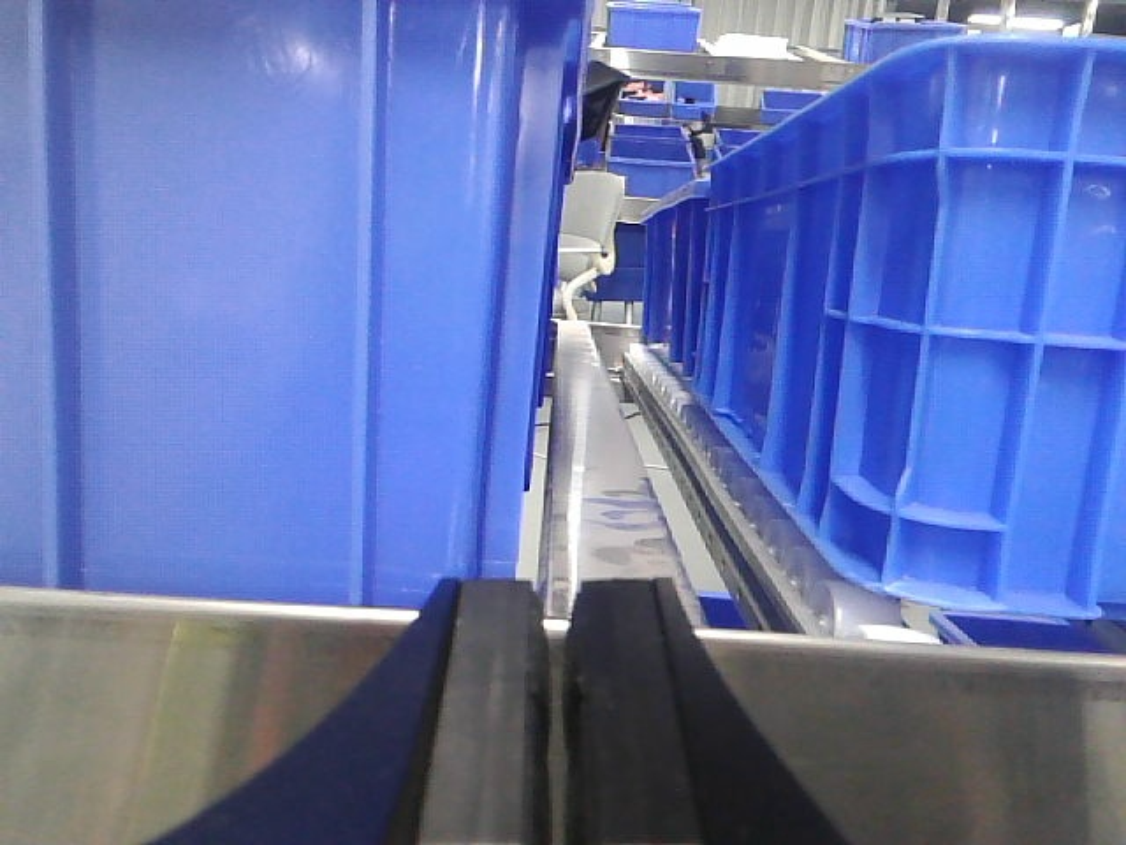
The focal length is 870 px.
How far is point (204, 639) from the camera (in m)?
0.21
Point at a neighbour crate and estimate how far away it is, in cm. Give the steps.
Pixel: (950, 300)
Edges: (911, 48), (911, 597)
Apparent size = 597 - 48 = 549 px
Actual size ≈ 16.1 cm
Distance from the camera = focal length * actual size / apparent size = 870 * 16.1 / 549 = 25.5 cm
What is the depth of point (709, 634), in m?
0.20
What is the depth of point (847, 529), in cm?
29.1
